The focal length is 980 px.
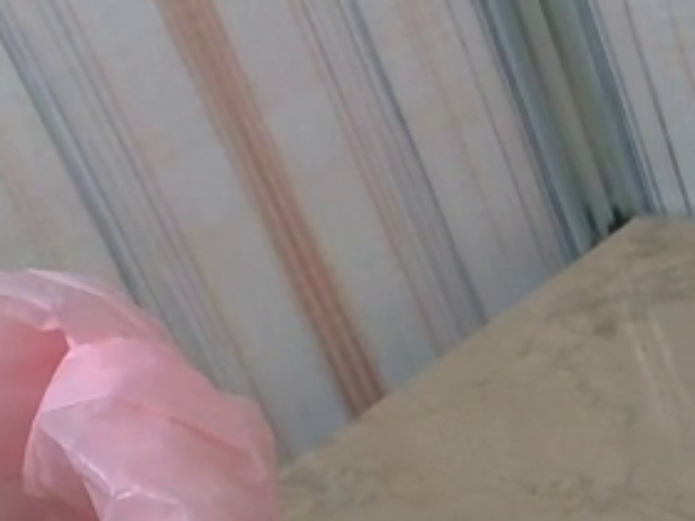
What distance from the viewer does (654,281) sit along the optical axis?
0.657 meters

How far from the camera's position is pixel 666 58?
713 mm

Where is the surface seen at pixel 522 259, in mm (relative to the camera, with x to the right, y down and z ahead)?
(136, -1, 794)

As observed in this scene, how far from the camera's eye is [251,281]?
676 mm

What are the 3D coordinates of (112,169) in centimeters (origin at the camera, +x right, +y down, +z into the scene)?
(-15.1, -5.8, 61.8)

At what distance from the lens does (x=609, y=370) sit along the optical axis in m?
0.577

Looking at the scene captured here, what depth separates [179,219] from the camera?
0.644 meters

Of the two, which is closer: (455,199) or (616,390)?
(616,390)

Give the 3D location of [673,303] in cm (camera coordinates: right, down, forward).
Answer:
(19.6, 2.7, 62.0)

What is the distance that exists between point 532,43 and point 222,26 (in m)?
0.251

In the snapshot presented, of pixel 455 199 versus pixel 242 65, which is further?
pixel 455 199

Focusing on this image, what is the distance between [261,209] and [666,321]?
26.7 cm

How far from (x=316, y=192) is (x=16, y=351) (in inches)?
24.09

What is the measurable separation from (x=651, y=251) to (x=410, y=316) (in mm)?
174

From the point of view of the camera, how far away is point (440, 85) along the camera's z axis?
2.433 ft

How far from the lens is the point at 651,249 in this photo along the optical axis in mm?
698

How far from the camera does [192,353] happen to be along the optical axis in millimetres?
657

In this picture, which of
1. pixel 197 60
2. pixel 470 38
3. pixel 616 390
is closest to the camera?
pixel 616 390

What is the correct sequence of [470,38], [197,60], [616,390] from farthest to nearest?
[470,38] → [197,60] → [616,390]

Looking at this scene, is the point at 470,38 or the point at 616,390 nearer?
the point at 616,390

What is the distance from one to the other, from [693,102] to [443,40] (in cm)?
18.0

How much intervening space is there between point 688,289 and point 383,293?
21.1cm

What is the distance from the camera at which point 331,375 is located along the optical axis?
0.716 m
